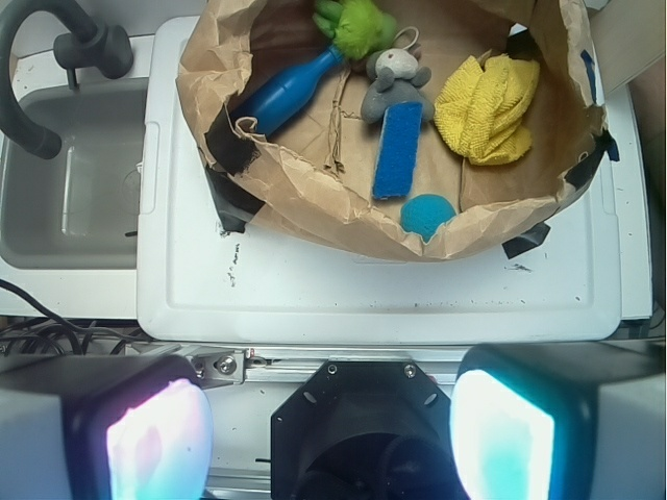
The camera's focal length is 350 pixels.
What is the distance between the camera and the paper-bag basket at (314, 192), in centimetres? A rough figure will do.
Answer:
16 centimeters
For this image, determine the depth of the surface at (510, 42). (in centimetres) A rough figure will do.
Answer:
27 centimeters
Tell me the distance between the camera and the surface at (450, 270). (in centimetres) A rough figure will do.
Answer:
28 centimeters
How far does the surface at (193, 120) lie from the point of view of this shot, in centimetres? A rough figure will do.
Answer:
18 centimeters
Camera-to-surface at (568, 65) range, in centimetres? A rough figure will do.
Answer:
17 centimeters
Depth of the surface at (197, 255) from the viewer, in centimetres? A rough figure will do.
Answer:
29 centimeters
